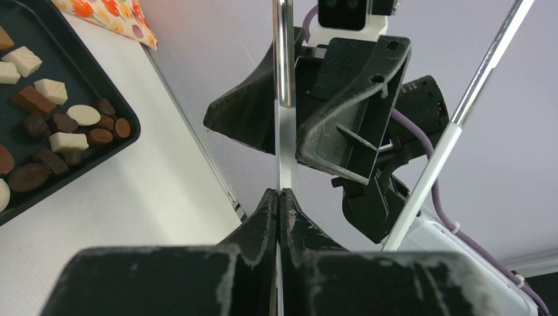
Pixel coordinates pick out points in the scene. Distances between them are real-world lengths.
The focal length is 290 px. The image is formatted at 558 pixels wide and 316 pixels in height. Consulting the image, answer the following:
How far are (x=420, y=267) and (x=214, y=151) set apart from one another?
68.6cm

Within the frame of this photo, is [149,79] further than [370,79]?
Yes

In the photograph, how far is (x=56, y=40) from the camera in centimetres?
39.1

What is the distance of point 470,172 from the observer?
23.09 inches

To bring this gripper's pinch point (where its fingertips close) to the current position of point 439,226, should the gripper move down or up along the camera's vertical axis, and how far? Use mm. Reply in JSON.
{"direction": "down", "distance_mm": 54}

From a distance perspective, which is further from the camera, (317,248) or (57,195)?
(57,195)

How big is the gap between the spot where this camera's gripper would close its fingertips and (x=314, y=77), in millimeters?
114

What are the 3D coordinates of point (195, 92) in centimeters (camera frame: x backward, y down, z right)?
(-65.7, -15.4, -20.5)

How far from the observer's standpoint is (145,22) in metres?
0.577

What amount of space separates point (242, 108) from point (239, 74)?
0.482m

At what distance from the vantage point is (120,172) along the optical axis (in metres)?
0.405

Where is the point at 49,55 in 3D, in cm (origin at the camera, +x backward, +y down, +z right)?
(-37.5, -13.8, -31.3)

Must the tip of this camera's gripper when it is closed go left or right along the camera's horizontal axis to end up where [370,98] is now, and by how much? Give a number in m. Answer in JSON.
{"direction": "right", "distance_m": 0.060}

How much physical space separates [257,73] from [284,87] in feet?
0.177

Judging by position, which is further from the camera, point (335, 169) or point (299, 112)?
point (299, 112)

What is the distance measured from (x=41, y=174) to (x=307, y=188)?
1.633ft

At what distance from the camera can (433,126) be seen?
0.259 m

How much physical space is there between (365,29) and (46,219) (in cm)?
36.9

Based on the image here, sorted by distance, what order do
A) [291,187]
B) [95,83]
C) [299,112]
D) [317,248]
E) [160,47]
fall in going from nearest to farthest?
[317,248]
[291,187]
[299,112]
[95,83]
[160,47]

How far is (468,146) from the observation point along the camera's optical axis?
0.570 m

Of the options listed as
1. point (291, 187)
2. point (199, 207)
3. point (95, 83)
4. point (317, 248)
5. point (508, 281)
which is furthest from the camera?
point (199, 207)

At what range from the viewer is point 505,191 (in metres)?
0.583

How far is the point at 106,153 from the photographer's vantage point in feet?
1.231

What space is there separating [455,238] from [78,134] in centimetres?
46.1

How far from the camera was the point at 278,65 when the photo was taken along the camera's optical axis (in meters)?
0.145

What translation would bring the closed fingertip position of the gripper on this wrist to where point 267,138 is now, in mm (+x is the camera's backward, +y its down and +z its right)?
(-56, -33, -10)

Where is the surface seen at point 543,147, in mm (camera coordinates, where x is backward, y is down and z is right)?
(-538, -21, 496)
